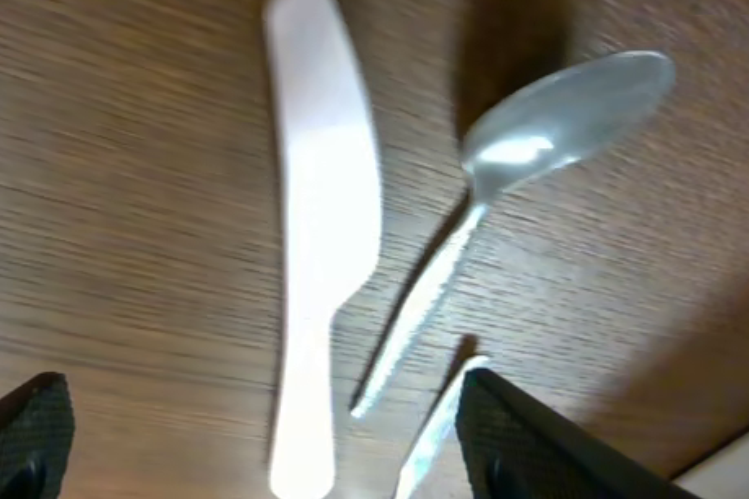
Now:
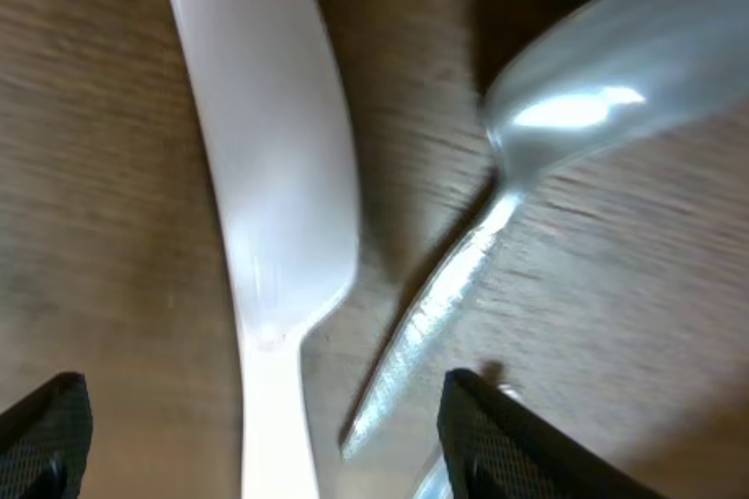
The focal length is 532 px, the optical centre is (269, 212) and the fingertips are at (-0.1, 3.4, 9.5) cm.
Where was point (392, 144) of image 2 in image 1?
[400, 170]
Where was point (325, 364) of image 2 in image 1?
[344, 335]
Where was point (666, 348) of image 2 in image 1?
[594, 323]
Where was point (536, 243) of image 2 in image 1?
[497, 241]
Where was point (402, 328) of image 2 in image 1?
[404, 307]
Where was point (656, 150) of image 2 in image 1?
[571, 176]
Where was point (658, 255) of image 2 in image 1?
[581, 250]
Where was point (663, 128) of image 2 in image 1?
[571, 162]
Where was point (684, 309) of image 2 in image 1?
[603, 292]
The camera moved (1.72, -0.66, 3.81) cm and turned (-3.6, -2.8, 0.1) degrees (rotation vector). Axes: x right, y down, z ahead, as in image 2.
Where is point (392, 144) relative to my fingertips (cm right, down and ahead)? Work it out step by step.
In image 1: (400, 170)
Lens distortion: small
Without the rotation = (400, 170) rotated by (3.6, 2.8, -0.1) degrees = (429, 135)
Parallax in x = 429 - 392 = 37 px
Pixels from centre = 429 - 269 = 160 px
Depth = (focal length * move right - pixels from centre * move ahead) / parallax = (532 * 1.72 - 160 * 3.81) / 37 = (915.04 - 609.6) / 37 = 305.44 / 37 = 8.3 cm
Right of the camera = (x - centre x) * depth / focal length = (392 - 269) * 8.3 / 532 = 1.9 cm
Down from the camera = (y - centre y) * depth / focal length = (144 - 212) * 8.3 / 532 = -1.1 cm
From the fingertips = (right, down, depth) - fingertips = (1.9, -1.1, 8.3) - (-0.1, 3.4, 9.5) = (2.0, -4.5, -1.2) cm
Is that point where the fingertips would close? no
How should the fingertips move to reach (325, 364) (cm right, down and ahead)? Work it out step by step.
In image 1: (344, 335)
Lens distortion: small
Without the rotation = (344, 335) rotated by (3.6, 2.8, -0.1) degrees = (370, 301)
Parallax in y = 301 - 364 = -63 px
Pixels from centre = 301 - 212 = 89 px
Depth = (focal length * move down - pixels from centre * move ahead) / parallax = (532 * (-0.66) - 89 * 3.81) / (-63) = (-351.12 - 339.09) / (-63) = -690.21 / (-63) = 11.0 cm
Right of the camera = (x - centre x) * depth / focal length = (325 - 269) * 11.0 / 532 = 1.2 cm
Down from the camera = (y - centre y) * depth / focal length = (364 - 212) * 11.0 / 532 = 3.1 cm
From the fingertips = (right, down, depth) - fingertips = (1.2, 3.1, 11.0) - (-0.1, 3.4, 9.5) = (1.3, -0.3, 1.5) cm
Is that point where the fingertips would close? maybe
